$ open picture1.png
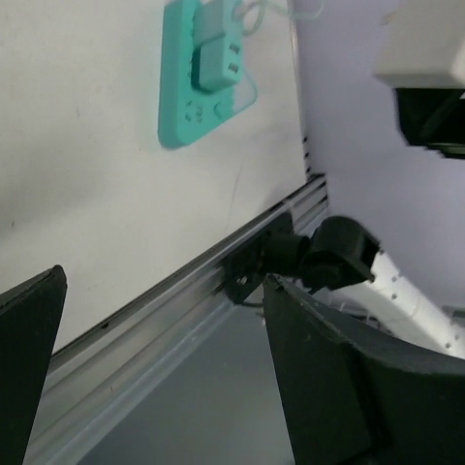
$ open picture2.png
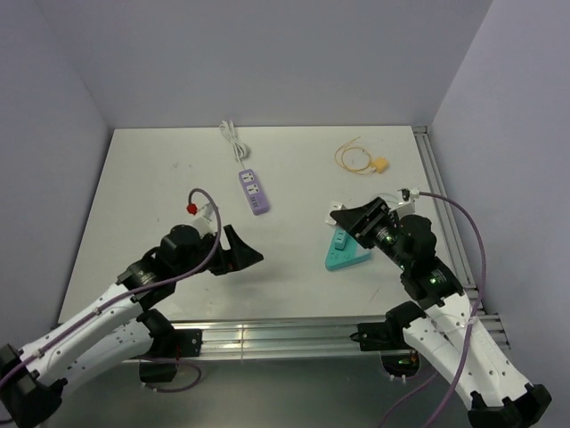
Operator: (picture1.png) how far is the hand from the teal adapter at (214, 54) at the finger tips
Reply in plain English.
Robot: Distance from the fingertips to the teal adapter at (214, 54): 27.4 cm.
